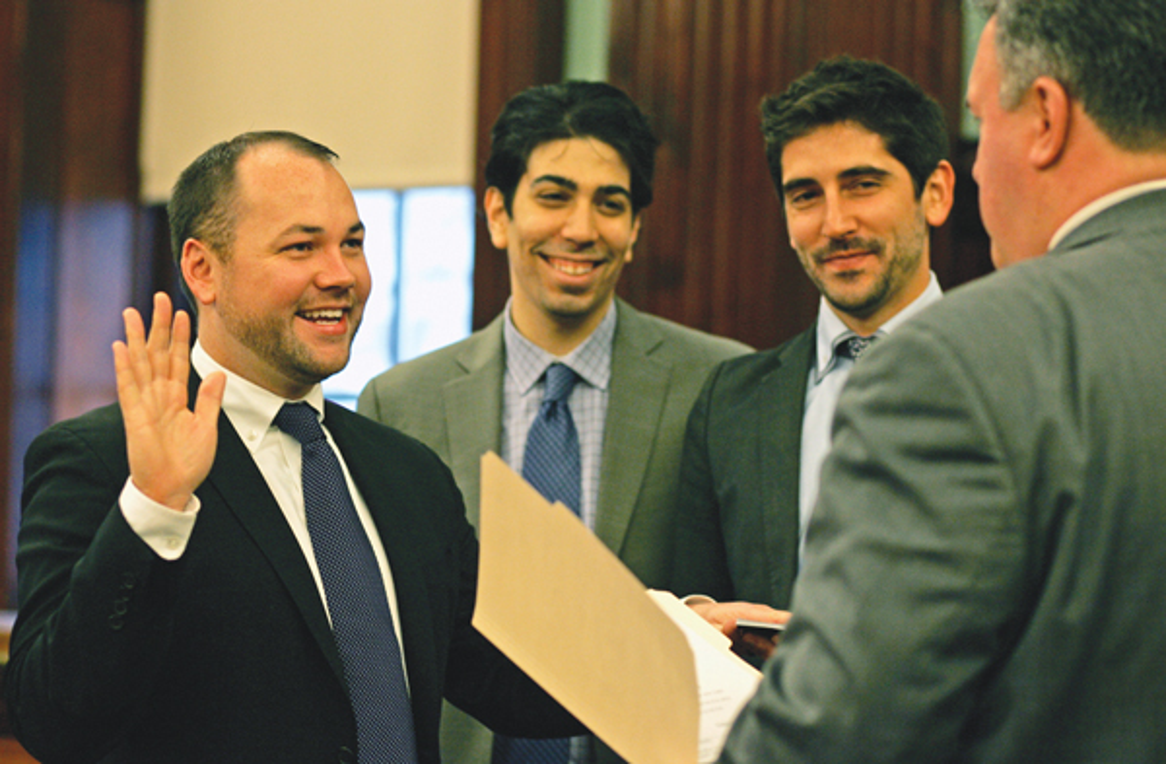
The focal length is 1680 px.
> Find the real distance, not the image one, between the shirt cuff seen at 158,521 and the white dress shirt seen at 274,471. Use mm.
Straight line: 204 mm.
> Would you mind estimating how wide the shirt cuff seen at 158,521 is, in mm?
It's about 63 mm across.
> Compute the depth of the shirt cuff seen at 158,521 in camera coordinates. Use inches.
That's 51.2 in.
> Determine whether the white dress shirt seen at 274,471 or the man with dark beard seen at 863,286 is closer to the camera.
The white dress shirt, by the look of it.
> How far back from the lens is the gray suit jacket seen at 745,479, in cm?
It's about 175.9 cm away.
